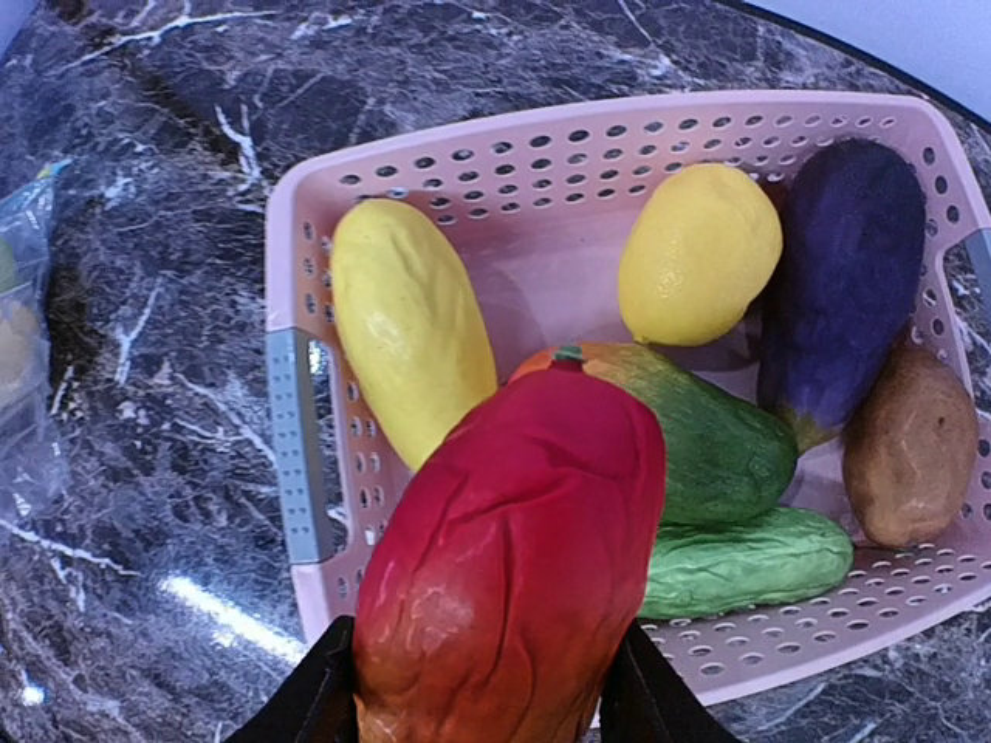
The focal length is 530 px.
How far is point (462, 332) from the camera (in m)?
0.191
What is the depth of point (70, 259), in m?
0.295
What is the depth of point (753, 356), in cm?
22.8
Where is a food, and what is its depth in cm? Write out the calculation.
Position in the image: (414, 339)
Opposite edges: (346, 351), (478, 302)
Span in pixels = √((478 − 346)² + (351 − 302)²) = 141 px
True span ≈ 5.2 cm
Distance from the camera = focal length × true span / span in pixels = 530 × 5.2 / 141 = 19.5 cm
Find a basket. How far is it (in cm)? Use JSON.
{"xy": [534, 194], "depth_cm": 22.1}
